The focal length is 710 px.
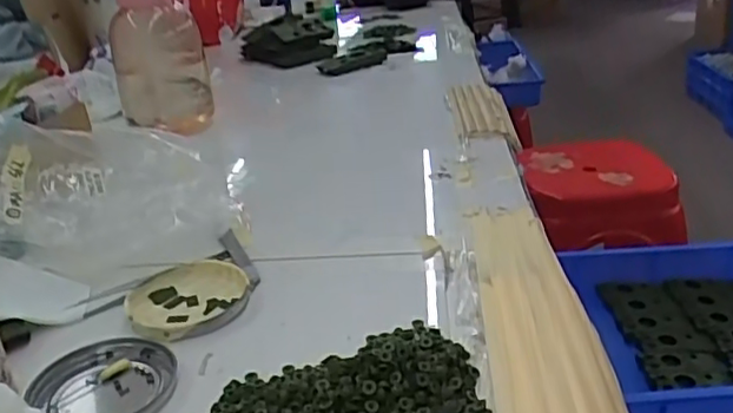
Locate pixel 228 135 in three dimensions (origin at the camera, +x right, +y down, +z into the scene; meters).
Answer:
(-0.201, -0.104, 1.026)

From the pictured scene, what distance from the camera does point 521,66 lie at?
77.79 inches

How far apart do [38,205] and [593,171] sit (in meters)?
1.130

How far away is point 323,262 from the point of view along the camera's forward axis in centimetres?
51.3

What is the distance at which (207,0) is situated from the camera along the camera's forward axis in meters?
1.282

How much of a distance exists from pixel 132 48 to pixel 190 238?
0.370m

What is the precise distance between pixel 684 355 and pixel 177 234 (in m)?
0.749

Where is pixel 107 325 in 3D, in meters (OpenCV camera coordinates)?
(-0.174, 0.079, 0.474)

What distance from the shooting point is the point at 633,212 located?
1.343 m

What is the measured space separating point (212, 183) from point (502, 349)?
11.91 inches

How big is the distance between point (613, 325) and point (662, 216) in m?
0.399

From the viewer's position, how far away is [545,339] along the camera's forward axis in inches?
15.80

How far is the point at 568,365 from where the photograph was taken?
0.382 m

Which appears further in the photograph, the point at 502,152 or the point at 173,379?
the point at 502,152

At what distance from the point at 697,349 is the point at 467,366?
0.739 metres

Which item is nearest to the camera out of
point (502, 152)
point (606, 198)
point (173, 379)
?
point (173, 379)

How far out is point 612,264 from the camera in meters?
1.138

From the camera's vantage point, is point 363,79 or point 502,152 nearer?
point 502,152

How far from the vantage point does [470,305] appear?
0.444 metres

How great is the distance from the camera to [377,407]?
35.2cm

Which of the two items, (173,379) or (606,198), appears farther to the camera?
(606,198)

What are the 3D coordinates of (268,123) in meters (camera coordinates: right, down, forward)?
(-0.145, -0.123, 1.042)

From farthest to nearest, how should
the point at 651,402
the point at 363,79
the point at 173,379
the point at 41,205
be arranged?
the point at 363,79, the point at 651,402, the point at 41,205, the point at 173,379
